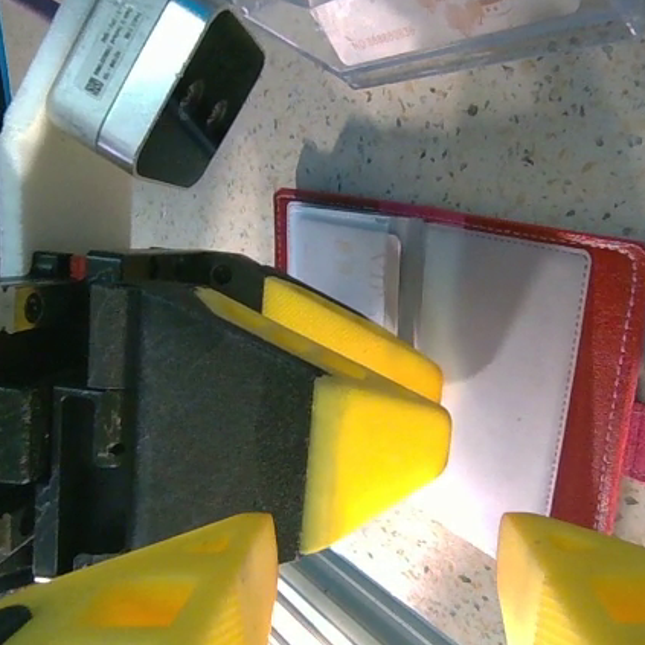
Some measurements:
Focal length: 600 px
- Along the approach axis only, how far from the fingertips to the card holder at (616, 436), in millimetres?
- Approx. 54 millimetres.
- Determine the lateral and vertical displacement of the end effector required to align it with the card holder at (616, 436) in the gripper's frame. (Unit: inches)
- Right: 2.3 inches, then down: 0.8 inches.
